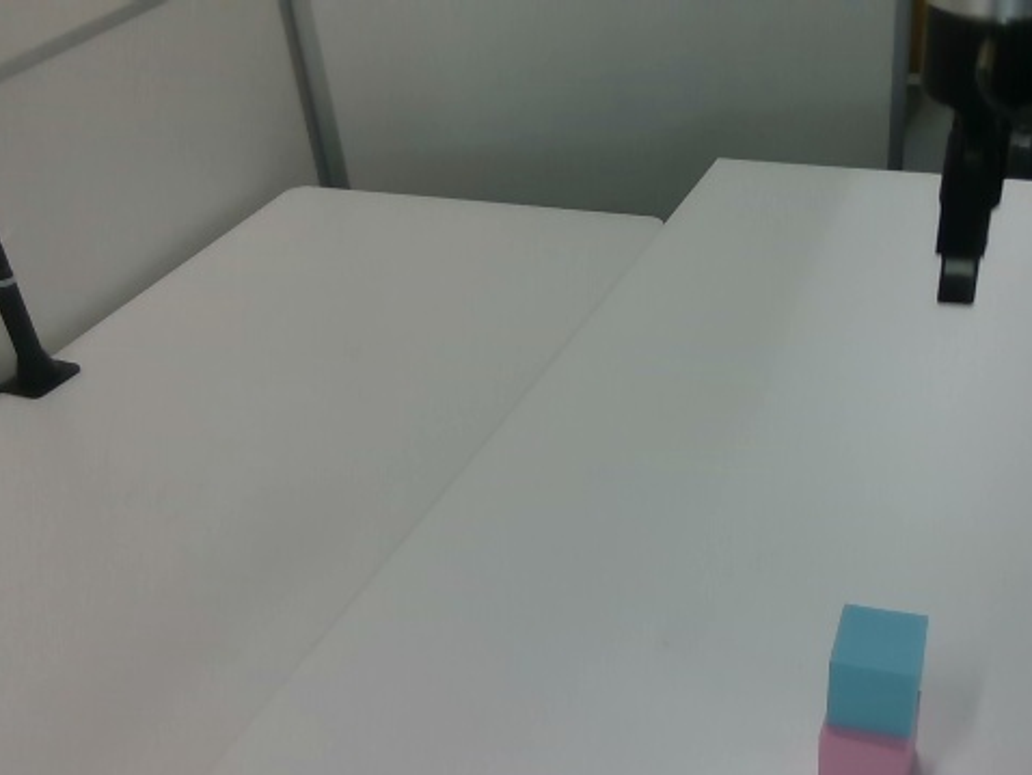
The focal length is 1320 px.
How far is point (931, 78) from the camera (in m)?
0.73
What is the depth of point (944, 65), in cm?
72.0
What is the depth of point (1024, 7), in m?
0.68
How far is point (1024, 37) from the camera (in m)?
0.69
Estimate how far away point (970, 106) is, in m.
0.72
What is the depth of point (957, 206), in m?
0.73
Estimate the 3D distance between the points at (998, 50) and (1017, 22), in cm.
2.6
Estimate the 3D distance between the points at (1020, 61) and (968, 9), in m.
0.04
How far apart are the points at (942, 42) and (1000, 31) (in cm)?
3.3
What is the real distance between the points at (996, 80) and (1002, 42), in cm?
2.1
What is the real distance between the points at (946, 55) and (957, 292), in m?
0.14
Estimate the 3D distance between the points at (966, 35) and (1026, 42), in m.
0.03
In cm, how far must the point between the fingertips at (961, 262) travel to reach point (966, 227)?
4.4
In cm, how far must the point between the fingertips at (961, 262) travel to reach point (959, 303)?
4.9
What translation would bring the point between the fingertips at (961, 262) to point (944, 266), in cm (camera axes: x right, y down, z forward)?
-2.2, 1.2, -4.9
